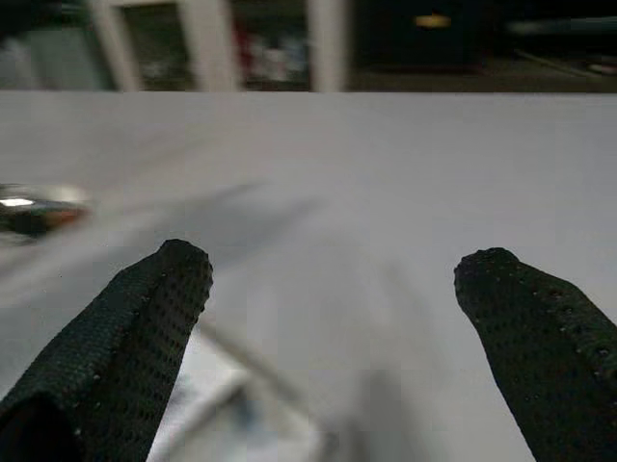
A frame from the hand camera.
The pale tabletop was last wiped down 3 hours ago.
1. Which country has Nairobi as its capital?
Kenya
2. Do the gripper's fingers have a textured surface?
Yes, they do.
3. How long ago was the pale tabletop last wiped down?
3 hours ago
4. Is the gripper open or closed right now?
Open
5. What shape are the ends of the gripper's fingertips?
Rounded
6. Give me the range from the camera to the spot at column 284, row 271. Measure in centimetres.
24.0
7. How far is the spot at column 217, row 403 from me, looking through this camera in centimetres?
17.2
